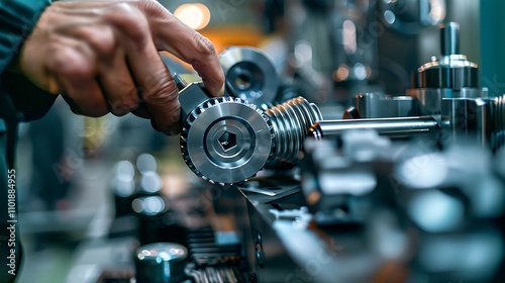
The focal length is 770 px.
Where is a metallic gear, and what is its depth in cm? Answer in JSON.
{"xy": [243, 136], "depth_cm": 43.3}
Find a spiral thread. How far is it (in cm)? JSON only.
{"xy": [291, 128], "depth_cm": 45.3}
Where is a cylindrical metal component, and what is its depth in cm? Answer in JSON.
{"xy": [379, 126], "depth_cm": 43.7}
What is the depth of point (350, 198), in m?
0.363
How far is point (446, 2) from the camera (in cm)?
67.0
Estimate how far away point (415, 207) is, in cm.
35.2
